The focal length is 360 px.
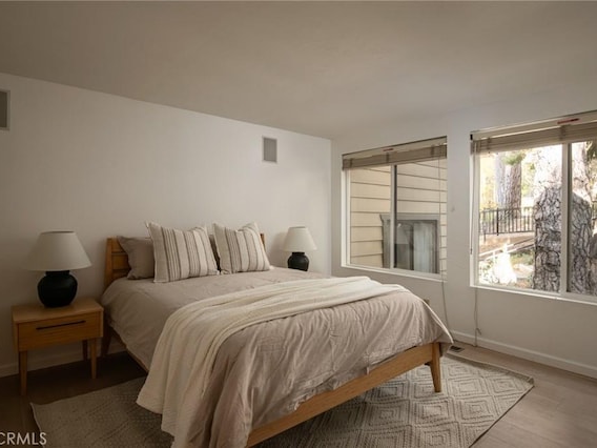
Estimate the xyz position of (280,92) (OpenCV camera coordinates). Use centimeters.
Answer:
(-15, -114, 314)

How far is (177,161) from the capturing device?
367 cm

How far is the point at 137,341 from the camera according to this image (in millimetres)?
2403

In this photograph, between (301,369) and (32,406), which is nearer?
(301,369)

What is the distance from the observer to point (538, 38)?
2.15m

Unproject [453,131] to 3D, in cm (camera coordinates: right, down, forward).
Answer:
(157, -93, 361)

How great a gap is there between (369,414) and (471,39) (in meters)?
2.39

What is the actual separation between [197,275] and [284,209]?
1.66 m

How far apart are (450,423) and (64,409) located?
2.36m

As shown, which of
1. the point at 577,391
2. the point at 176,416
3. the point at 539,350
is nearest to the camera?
the point at 176,416

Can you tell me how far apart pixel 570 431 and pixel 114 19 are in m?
3.49

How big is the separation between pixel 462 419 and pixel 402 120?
298 cm

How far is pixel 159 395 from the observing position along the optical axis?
6.08ft

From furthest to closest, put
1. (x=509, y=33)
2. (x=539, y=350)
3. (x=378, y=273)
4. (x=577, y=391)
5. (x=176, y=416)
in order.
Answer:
1. (x=378, y=273)
2. (x=539, y=350)
3. (x=577, y=391)
4. (x=509, y=33)
5. (x=176, y=416)

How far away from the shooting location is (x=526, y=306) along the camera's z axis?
10.2 feet

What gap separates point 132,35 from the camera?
223cm

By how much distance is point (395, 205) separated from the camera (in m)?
4.41

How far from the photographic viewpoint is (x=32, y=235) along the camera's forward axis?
2945mm

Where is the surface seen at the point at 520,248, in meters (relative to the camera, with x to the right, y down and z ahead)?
(2.08, 0.23, 3.32)

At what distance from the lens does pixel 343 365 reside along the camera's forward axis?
1.93 metres

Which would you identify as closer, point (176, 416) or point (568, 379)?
point (176, 416)

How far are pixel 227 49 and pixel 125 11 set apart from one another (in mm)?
618

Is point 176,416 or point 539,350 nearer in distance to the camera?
point 176,416
